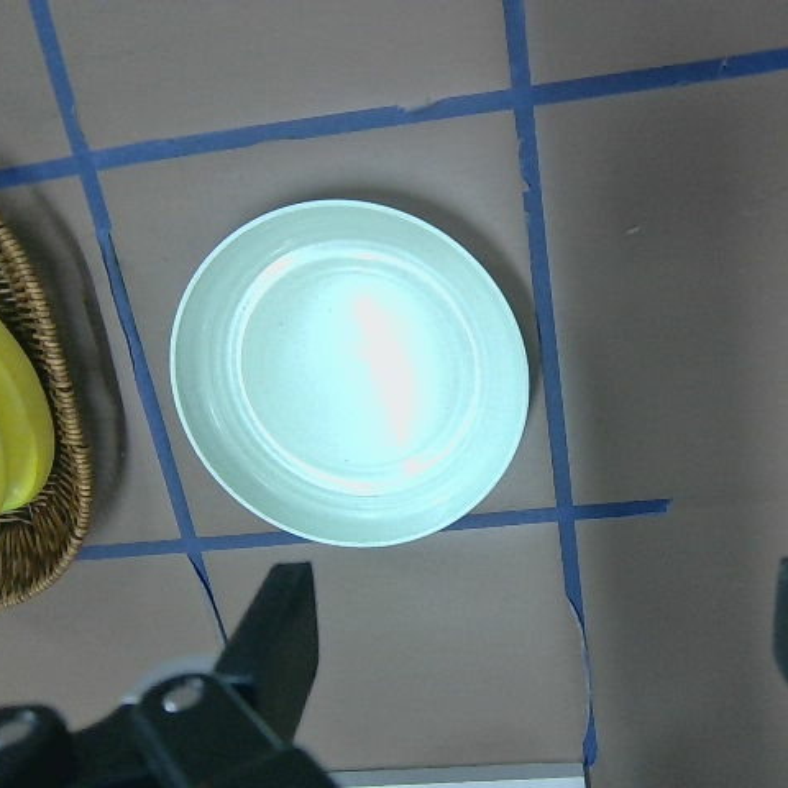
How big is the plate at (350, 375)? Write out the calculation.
Physical span ≈ 19.7 cm
Edges: (169, 373), (529, 373)
Span in the image = 529 − 169 = 360 px
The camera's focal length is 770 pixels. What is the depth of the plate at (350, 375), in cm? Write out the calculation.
Depth = focal length × physical span / span in the image = 770 × 19.7 / 360 = 42.1 cm
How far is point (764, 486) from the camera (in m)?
0.447
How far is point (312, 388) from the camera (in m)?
0.437
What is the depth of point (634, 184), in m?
0.397
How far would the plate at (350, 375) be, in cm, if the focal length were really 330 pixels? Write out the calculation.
Depth = focal length × physical span / span in the image = 330 × 19.7 / 360 = 18.1 cm
